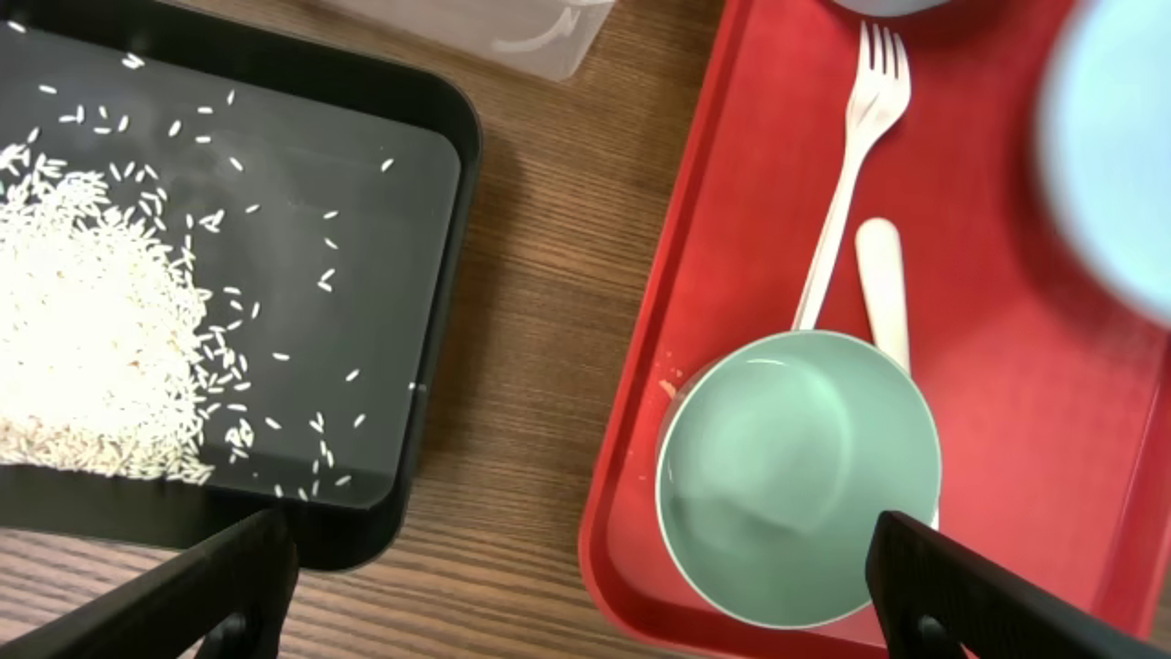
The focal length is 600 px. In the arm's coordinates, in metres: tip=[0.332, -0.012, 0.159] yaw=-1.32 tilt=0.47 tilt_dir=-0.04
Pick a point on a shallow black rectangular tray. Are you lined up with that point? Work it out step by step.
Shallow black rectangular tray: pixel (79, 504)
Spot straight below the gripper: (529, 402)
Gap right in the image ~ -0.170 m
Gap up in the image ~ -0.034 m
Image right, in the arm's axes = (cos(yaw), sin(yaw)) = (cos(-1.32), sin(-1.32)) = (0.248, -0.969)
Image up, in the arm's axes = (-sin(yaw), cos(yaw)) = (0.969, 0.248)
Move = gap right * image right + gap up * image up = -0.170 * (0.248, -0.969) + (-0.034) * (0.969, 0.248) = (-0.075, 0.156) m
Target = tip + move = (0.332, -0.012) + (-0.075, 0.156) = (0.257, 0.144) m
Length of the move = sqrt((-0.075)**2 + 0.156**2) = 0.173 m
Lined up (within 0.02 m)? 0.173 >= 0.02, so no
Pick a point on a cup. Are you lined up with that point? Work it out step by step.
Cup: pixel (798, 445)
Spot straight below the gripper: (529, 402)
Gap right in the image ~ 0.125 m
Gap up in the image ~ -0.021 m
Image right, in the arm's axes = (cos(yaw), sin(yaw)) = (cos(-1.32), sin(-1.32)) = (0.248, -0.969)
Image up, in the arm's axes = (-sin(yaw), cos(yaw)) = (0.969, 0.248)
Move = gap right * image right + gap up * image up = 0.125 * (0.248, -0.969) + (-0.021) * (0.969, 0.248) = (0.011, -0.126) m
Target = tip + move = (0.332, -0.012) + (0.011, -0.126) = (0.343, -0.138) m
Length of the move = sqrt(0.011**2 + (-0.126)**2) = 0.126 m
Lined up (within 0.02 m)? 0.126 >= 0.02, so no
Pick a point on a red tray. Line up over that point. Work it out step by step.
Red tray: pixel (1043, 367)
Spot straight below the gripper: (529, 402)
Gap right in the image ~ 0.262 m
Gap up in the image ~ 0.015 m
Image right, in the arm's axes = (cos(yaw), sin(yaw)) = (cos(-1.32), sin(-1.32)) = (0.248, -0.969)
Image up, in the arm's axes = (-sin(yaw), cos(yaw)) = (0.969, 0.248)
Move = gap right * image right + gap up * image up = 0.262 * (0.248, -0.969) + 0.015 * (0.969, 0.248) = (0.080, -0.250) m
Target = tip + move = (0.332, -0.012) + (0.080, -0.250) = (0.412, -0.262) m
Length of the move = sqrt(0.080**2 + (-0.250)**2) = 0.262 m
Lined up already (within 0.02 m)? 0.262 >= 0.02, so no
